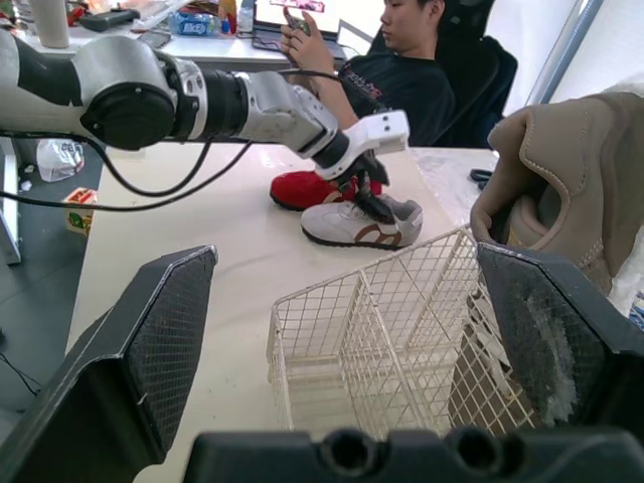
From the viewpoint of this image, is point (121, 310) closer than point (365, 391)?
Yes

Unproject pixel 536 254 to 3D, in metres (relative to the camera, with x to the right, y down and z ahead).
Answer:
(0.044, 0.003, 0.079)

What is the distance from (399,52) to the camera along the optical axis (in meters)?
1.030

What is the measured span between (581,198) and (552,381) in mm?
155

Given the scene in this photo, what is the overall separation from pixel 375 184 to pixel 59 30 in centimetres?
98.6

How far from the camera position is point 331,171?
0.468 m

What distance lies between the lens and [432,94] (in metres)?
0.954

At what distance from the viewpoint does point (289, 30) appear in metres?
0.811

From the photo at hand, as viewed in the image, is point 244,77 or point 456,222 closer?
point 244,77

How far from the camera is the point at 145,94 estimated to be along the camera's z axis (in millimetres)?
290

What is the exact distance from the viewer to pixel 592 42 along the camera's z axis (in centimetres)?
91.1

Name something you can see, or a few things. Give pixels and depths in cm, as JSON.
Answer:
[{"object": "person", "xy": [403, 79], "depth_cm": 97.2}]

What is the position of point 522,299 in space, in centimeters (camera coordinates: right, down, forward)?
(4.1, 1.2, 8.0)

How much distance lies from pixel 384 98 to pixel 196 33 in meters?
0.770

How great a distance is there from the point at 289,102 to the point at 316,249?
8.05 inches

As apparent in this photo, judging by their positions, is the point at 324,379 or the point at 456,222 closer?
the point at 324,379

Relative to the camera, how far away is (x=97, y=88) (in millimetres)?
282

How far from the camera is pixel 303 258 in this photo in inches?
20.05
